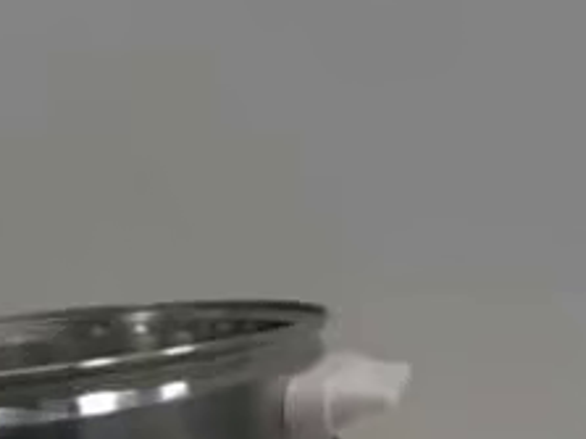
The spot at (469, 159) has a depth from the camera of 0.66 m.
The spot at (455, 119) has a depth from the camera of 0.67 m.
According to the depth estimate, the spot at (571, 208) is 0.64 m from the camera.
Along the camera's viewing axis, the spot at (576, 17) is 0.64 m out.
